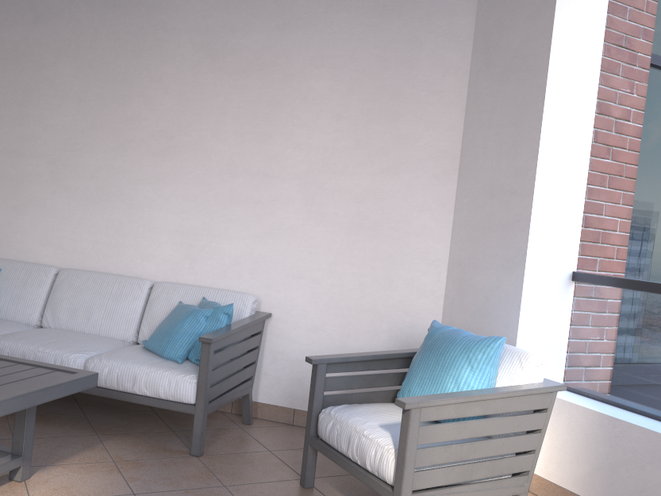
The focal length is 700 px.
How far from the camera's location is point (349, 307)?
4.08m

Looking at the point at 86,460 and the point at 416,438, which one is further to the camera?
the point at 86,460

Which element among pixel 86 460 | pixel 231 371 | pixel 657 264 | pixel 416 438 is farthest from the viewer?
pixel 657 264

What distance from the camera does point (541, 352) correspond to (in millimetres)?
3512

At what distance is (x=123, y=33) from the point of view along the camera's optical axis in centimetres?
449

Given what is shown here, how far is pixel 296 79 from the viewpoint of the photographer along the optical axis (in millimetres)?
4175

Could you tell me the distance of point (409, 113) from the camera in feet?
13.1

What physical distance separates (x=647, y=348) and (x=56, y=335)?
3.10m

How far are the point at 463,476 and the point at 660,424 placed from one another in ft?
3.21

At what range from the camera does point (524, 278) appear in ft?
11.2

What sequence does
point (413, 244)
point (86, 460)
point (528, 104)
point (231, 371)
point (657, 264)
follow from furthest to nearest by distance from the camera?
point (657, 264) → point (413, 244) → point (231, 371) → point (528, 104) → point (86, 460)

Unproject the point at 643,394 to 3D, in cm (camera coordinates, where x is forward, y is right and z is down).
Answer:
(319, 142, 66)

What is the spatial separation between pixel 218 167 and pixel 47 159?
1241 mm

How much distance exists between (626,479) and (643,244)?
175cm

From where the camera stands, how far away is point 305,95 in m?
4.16

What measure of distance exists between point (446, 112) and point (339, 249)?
984 millimetres

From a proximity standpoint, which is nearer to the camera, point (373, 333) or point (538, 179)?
point (538, 179)

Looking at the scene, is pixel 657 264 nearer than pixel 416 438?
No

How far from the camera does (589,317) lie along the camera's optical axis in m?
3.49

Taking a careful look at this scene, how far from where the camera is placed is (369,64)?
4.05 meters

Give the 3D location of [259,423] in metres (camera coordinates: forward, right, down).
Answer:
(4.14, -0.42, 1.03)

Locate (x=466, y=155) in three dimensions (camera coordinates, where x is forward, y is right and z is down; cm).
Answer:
(386, 75, -51)

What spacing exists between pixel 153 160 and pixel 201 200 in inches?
16.5
